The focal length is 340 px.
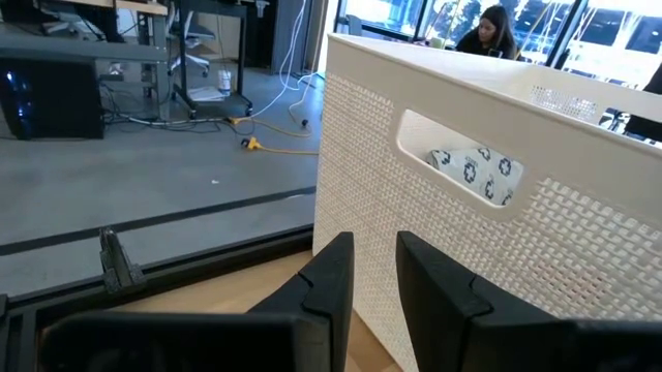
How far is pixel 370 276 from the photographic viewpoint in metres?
0.255

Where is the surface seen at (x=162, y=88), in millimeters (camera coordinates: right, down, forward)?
(-1299, -767, 2523)

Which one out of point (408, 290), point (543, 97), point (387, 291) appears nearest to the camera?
point (408, 290)

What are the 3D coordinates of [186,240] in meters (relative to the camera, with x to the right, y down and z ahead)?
(-0.642, 0.222, 1.454)

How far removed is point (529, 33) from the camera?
296.7cm

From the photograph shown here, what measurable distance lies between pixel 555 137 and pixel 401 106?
8.3 centimetres

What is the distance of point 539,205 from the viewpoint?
138 mm

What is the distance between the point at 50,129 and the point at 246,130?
3.956 feet

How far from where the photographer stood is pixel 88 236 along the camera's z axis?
4.520 feet

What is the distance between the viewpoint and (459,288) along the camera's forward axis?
0.067m

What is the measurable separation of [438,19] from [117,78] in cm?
297.9

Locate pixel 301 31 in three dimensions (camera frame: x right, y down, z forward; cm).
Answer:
(-37.5, -181.7, 383.6)

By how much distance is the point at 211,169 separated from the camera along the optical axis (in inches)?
79.56

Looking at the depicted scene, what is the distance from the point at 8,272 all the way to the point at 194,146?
4.052 ft

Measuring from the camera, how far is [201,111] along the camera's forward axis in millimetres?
2542

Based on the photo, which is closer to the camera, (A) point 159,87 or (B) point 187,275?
(B) point 187,275

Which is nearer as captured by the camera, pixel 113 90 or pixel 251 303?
pixel 251 303

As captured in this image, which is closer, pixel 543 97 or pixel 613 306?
pixel 613 306

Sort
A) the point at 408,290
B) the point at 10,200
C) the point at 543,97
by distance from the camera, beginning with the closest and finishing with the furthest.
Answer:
the point at 408,290 → the point at 543,97 → the point at 10,200

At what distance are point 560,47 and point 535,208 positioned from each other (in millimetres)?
3446

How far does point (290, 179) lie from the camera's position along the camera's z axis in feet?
6.908

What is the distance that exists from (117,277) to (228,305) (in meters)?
0.084

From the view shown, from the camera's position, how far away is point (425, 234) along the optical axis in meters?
0.198
